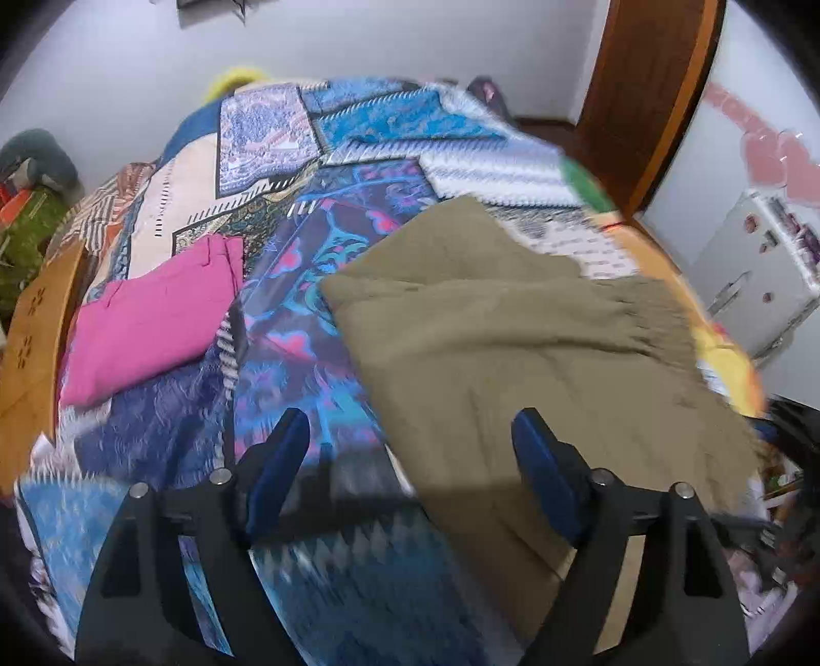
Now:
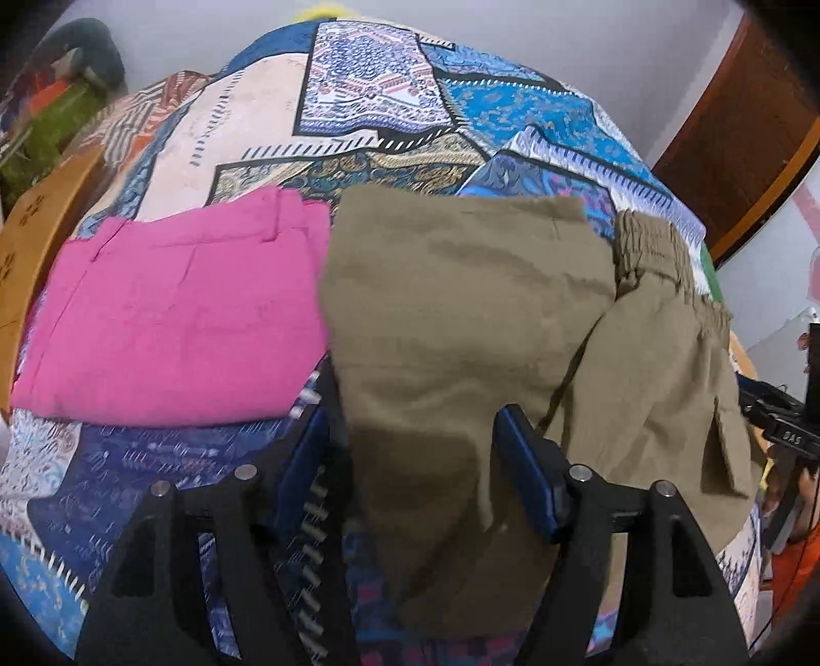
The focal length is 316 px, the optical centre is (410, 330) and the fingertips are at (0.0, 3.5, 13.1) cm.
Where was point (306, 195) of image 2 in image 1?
[229, 235]
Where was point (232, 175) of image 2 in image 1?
[184, 236]
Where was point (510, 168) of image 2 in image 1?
[325, 177]
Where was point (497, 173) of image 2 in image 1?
[316, 183]
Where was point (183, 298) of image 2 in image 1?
[164, 309]
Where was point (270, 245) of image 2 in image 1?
[207, 267]
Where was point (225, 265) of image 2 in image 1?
[184, 285]
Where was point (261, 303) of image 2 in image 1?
[205, 297]
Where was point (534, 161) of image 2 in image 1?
[345, 164]
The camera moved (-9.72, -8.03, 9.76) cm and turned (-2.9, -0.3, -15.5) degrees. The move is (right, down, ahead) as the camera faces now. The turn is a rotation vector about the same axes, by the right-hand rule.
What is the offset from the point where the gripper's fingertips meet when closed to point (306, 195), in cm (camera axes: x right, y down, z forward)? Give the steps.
In image 1: (229, 235)
Lens distortion: too large to triangulate
Depth ~ 22.9 cm
Right of the camera ~ -8.4 cm
Down from the camera ~ -10.9 cm
Offset = (right, down, depth) - fingertips = (-8.4, -10.9, 22.9) - (0.0, 3.5, 13.1) = (-8.4, -14.4, 9.8) cm
Between the fingers? no
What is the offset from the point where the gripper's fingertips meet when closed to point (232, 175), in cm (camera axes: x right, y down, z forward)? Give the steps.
In image 1: (184, 236)
Lens distortion: too large to triangulate
Depth ~ 22.9 cm
Right of the camera ~ -16.2 cm
Down from the camera ~ -14.1 cm
Offset = (right, down, depth) - fingertips = (-16.2, -14.1, 22.9) - (0.0, 3.5, 13.1) = (-16.2, -17.6, 9.8) cm
Between the fingers? no
